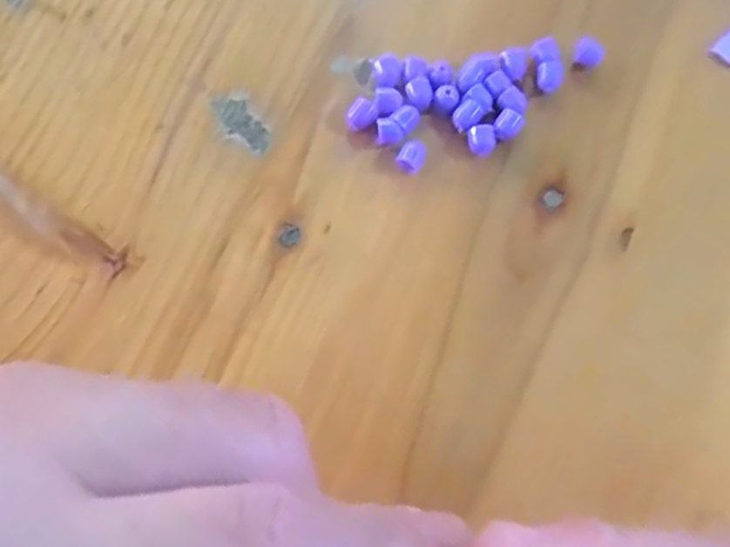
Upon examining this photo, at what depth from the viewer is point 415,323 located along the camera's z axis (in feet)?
0.69

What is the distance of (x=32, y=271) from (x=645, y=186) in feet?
0.64

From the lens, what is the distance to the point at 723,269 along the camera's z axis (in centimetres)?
21.5

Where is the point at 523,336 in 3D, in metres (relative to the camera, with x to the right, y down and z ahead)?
(0.048, 0.019, 0.209)

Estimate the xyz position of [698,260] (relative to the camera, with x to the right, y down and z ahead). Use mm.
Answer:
(104, -4, 216)

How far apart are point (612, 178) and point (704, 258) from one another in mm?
38

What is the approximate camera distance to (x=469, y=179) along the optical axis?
0.22 metres

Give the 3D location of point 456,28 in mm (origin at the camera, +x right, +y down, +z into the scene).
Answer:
(31, -85, 237)

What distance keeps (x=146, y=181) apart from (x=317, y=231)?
0.186ft

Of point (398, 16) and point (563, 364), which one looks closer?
point (563, 364)

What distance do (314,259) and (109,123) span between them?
0.08m

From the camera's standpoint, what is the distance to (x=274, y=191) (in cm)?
21.7

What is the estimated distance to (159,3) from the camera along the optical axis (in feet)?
0.77

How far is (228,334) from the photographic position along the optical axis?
20.6 cm

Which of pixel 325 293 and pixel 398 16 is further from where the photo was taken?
pixel 398 16

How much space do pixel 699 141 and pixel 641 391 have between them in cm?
8.6

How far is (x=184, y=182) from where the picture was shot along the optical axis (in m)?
0.22

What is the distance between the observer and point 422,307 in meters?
0.21

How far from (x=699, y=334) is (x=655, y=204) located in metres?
0.04

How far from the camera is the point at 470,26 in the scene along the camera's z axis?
0.24m

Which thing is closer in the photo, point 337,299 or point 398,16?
point 337,299
